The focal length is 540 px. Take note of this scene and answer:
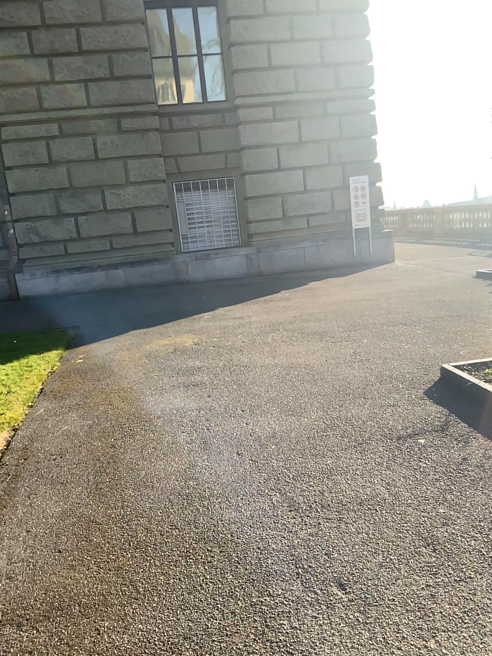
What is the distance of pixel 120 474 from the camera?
3.08 m

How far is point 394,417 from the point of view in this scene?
351 centimetres

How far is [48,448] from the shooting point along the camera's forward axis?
3514 millimetres

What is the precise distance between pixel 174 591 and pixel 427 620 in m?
0.94

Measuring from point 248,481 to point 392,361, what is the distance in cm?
216

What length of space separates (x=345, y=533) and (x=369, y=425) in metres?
1.12

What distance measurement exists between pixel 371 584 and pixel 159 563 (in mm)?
875

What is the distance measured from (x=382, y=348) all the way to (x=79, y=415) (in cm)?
268

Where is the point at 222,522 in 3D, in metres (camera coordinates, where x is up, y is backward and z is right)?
(-0.94, -2.54, -0.10)

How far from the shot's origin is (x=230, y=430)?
3525 millimetres

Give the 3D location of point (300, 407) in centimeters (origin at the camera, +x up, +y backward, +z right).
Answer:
(-61, -380, 38)

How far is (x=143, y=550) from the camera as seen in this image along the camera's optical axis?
94.1 inches

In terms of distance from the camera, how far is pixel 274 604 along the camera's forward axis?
2016 mm

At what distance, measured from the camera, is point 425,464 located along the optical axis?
2887 mm

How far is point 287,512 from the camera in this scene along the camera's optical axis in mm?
2574

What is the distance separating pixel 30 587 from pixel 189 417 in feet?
5.53

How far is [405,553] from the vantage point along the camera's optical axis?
2.22 metres

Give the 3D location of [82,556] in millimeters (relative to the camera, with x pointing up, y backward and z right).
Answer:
(-1036, -2395, -717)
